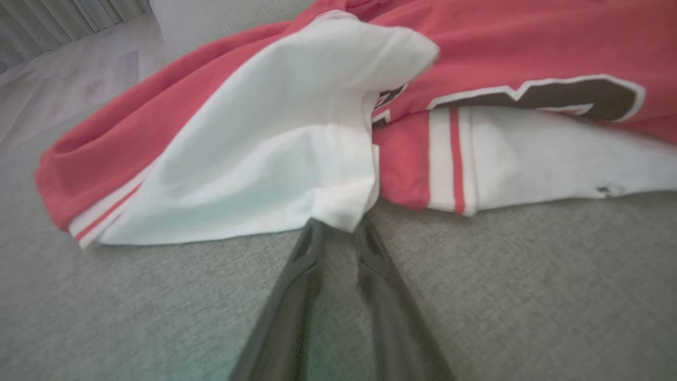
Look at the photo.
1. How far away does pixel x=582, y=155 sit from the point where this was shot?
0.097 m
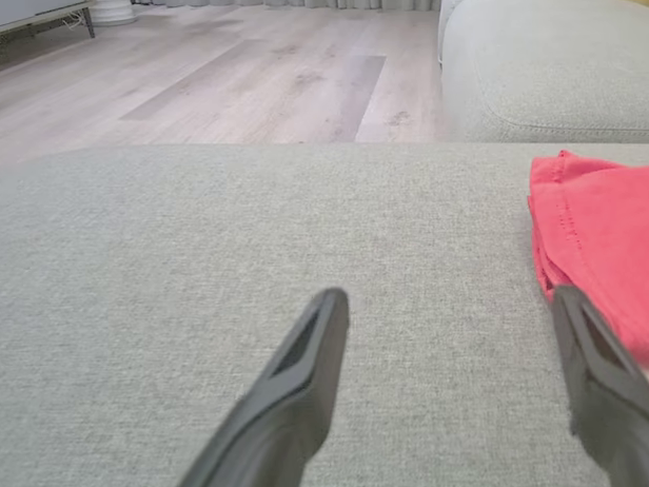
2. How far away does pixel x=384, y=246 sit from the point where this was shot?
0.269 m
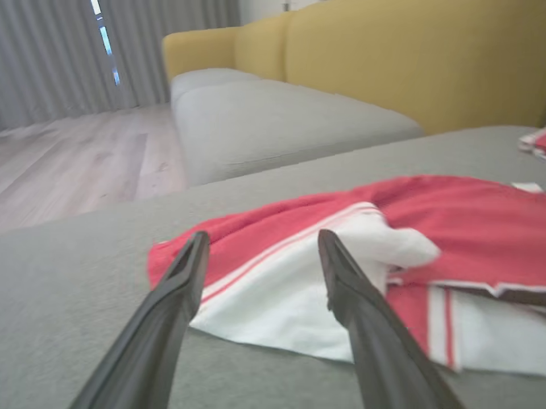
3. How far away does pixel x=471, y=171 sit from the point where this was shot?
0.327 m
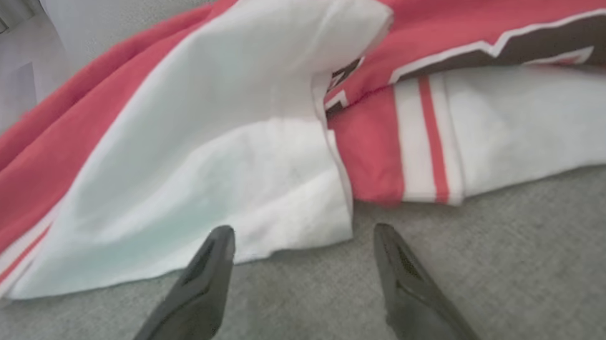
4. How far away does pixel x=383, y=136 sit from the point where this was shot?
0.116 m
